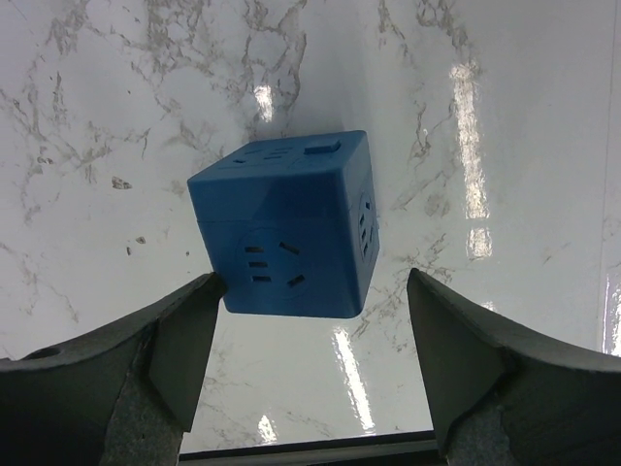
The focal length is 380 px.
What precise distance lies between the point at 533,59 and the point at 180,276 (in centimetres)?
20.9

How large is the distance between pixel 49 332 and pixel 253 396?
0.145 metres

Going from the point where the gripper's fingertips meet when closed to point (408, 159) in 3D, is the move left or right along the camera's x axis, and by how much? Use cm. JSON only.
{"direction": "right", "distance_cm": 4.6}

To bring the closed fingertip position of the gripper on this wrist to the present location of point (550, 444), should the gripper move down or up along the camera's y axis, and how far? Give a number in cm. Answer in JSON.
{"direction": "down", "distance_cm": 1.7}

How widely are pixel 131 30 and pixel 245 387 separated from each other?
0.221 metres

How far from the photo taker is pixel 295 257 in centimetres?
14.0

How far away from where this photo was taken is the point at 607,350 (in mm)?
223

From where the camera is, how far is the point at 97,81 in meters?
0.179

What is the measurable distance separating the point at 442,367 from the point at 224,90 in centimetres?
14.8

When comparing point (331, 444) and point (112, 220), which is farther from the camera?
point (331, 444)

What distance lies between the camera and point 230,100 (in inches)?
7.01

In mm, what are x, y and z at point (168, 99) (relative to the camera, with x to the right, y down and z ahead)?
(-70, -64, 180)

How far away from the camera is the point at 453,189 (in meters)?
0.188

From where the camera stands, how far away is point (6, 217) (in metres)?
0.217

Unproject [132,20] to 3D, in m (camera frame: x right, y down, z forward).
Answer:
(-0.081, -0.094, 0.166)

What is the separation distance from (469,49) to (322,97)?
6.6cm

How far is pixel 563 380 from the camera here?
5.6cm

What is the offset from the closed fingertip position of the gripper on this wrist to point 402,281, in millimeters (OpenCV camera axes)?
(50, 8, 64)

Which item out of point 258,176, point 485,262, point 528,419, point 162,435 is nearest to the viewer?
point 528,419

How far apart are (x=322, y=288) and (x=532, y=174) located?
11.9 cm

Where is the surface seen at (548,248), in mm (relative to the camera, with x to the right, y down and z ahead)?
(122, 7, 197)

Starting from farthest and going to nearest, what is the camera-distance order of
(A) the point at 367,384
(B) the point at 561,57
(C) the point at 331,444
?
1. (C) the point at 331,444
2. (A) the point at 367,384
3. (B) the point at 561,57

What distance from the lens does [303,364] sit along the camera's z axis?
247 mm

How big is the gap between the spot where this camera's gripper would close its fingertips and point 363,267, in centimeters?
2.1

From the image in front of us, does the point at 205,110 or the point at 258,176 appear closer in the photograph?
the point at 258,176

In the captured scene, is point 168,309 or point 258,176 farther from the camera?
point 258,176

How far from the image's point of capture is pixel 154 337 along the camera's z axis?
0.296 feet
